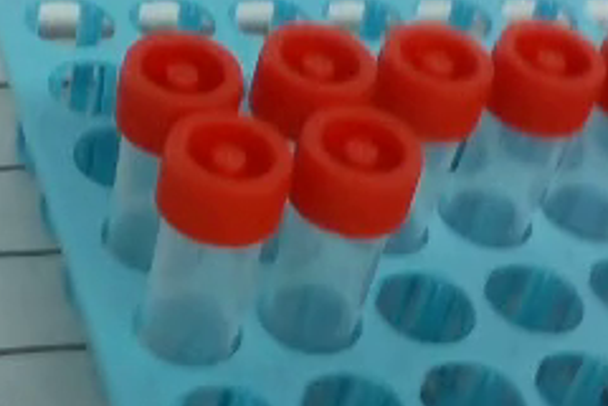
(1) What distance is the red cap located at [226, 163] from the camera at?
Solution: 343 mm.
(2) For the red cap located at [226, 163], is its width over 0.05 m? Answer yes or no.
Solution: No.
